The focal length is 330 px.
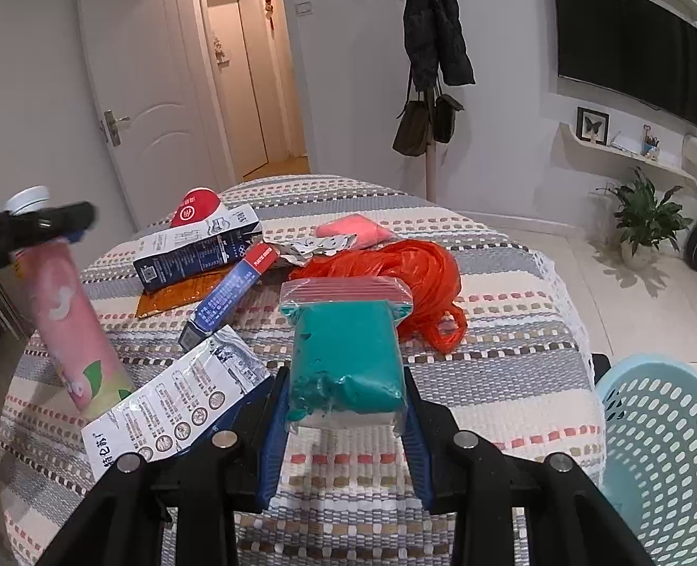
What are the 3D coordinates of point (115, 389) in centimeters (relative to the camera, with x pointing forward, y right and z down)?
(16.8, -15.5, 6.9)

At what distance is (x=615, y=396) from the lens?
260 millimetres

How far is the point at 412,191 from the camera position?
69.21 inches

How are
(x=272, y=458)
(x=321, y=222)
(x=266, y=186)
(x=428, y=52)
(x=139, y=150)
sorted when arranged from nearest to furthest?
1. (x=272, y=458)
2. (x=321, y=222)
3. (x=266, y=186)
4. (x=428, y=52)
5. (x=139, y=150)

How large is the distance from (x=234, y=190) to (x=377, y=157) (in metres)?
1.371

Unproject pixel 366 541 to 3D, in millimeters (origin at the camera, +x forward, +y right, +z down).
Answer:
(125, 9, 128)

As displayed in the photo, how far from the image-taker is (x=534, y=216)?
1602 millimetres

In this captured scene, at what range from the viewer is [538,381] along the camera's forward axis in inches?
7.25

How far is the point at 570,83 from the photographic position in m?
1.097

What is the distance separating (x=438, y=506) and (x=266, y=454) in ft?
0.146

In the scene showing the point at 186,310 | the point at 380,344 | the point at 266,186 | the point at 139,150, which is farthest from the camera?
the point at 139,150

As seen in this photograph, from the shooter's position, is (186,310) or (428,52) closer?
(186,310)

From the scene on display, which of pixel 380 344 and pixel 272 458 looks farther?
pixel 380 344

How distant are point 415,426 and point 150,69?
2.073 metres

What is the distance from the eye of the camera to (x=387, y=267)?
0.177 m

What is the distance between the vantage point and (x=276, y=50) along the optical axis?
2592mm

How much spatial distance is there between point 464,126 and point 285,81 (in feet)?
7.244

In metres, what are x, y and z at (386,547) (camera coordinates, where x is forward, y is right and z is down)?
(0.122, 0.019, 0.130)

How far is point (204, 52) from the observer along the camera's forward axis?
1731 millimetres

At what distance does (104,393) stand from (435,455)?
0.204 metres

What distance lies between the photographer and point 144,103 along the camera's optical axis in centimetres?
132.2

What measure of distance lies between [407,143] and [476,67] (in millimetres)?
585
